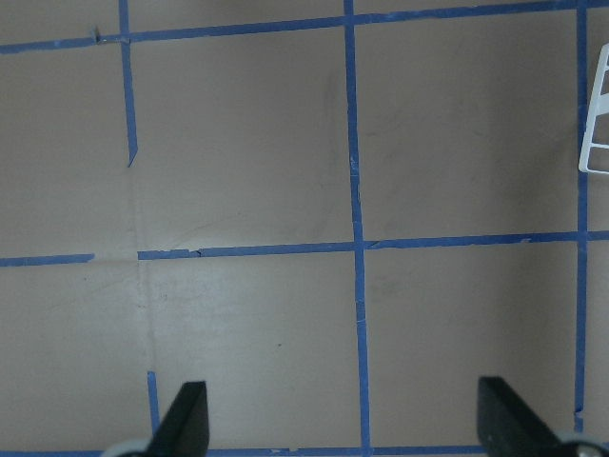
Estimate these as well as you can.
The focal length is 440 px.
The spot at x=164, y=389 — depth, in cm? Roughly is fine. Approximately 52cm.
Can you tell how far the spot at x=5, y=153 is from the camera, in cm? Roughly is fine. The depth is 50cm.
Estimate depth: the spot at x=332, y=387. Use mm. That's 506mm.
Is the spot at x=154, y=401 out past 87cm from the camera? no
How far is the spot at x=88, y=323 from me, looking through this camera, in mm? 516mm or so.
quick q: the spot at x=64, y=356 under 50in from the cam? yes
